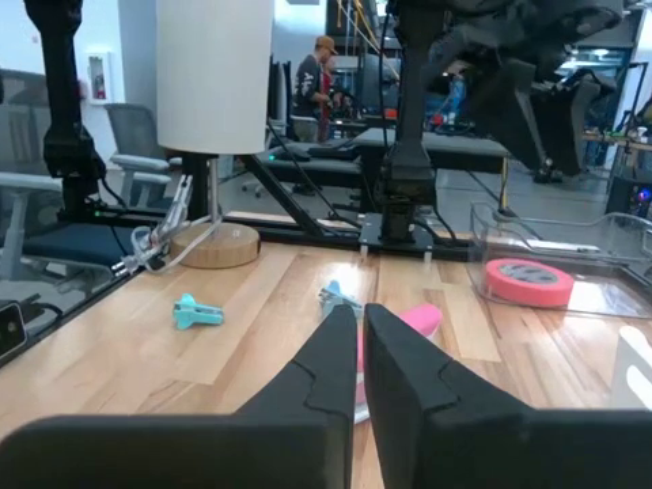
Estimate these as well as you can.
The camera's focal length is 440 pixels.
the stapler at column 192, row 313 distance (gripper tips) ... 41 centimetres
